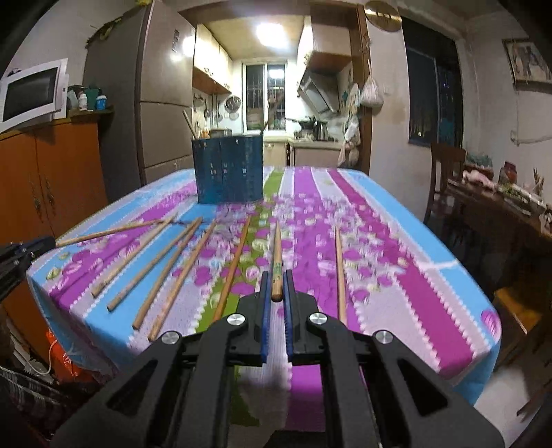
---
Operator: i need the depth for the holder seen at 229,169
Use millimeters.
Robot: 402 millimeters
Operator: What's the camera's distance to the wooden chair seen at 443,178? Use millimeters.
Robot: 1460 millimeters
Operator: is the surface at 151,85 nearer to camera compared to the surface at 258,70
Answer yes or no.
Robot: Yes
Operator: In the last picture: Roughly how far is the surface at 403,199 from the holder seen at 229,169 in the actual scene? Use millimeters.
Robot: 1712 millimeters
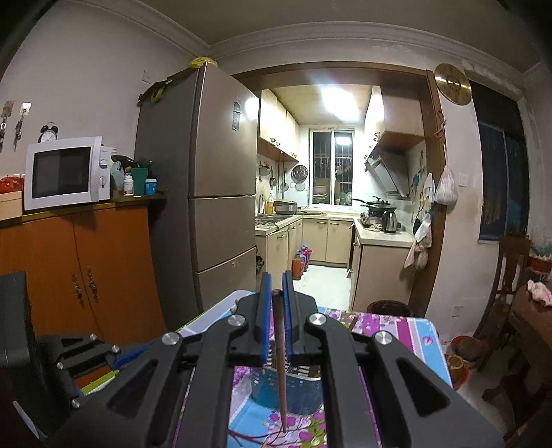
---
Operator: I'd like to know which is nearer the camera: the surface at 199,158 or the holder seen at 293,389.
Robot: The holder seen at 293,389
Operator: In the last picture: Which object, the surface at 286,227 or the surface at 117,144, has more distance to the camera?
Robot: The surface at 286,227
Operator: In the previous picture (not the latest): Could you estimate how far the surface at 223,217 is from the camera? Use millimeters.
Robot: 376 millimeters
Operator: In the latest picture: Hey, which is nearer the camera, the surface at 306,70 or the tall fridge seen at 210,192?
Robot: The tall fridge seen at 210,192
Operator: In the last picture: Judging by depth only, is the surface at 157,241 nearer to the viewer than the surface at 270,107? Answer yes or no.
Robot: Yes
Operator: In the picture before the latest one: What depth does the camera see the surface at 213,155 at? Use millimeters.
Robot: 391 millimeters
